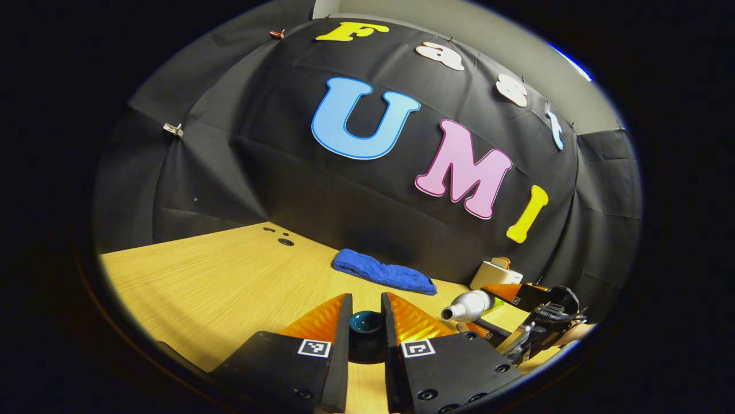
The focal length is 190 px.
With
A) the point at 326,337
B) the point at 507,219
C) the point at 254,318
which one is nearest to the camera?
the point at 326,337

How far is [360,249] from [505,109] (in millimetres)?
1042

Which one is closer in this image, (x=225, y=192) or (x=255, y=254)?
(x=255, y=254)

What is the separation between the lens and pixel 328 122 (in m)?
0.575

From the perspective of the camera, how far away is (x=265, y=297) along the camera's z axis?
0.243 meters

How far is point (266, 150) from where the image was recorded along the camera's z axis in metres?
0.580

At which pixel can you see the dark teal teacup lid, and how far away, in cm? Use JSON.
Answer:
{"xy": [366, 322], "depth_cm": 10.3}

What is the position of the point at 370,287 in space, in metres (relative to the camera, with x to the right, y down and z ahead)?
(-0.002, 0.234, 0.470)

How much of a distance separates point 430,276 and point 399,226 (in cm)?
30.5

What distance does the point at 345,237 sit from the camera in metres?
0.686

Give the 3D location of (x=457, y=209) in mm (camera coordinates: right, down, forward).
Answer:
(332, -11, 667)

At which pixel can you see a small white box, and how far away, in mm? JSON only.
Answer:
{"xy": [494, 275], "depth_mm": 627}

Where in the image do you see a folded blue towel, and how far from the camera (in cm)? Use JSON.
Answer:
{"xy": [382, 271], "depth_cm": 57.4}

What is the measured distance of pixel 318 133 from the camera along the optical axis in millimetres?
580

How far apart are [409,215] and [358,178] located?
9.37 inches

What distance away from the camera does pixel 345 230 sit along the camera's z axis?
0.680 metres

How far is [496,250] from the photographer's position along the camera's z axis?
71.5 cm

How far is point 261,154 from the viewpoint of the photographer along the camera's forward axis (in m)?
0.582

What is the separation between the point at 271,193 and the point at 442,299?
0.752 metres

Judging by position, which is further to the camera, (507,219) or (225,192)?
(507,219)
